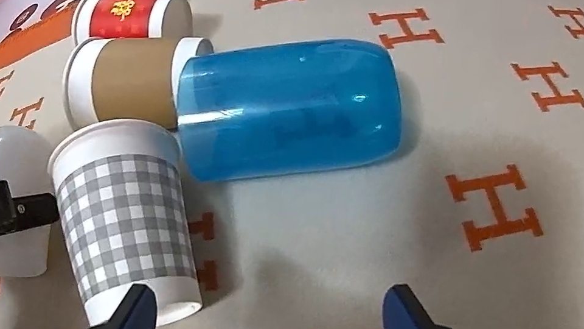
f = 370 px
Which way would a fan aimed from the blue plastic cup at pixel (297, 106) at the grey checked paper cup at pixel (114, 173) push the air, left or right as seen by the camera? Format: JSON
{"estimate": "left"}
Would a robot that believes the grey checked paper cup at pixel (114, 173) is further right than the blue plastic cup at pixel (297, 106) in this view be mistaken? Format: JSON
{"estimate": "yes"}
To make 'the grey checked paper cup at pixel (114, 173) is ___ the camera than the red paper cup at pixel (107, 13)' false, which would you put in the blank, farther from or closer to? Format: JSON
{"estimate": "farther from"}
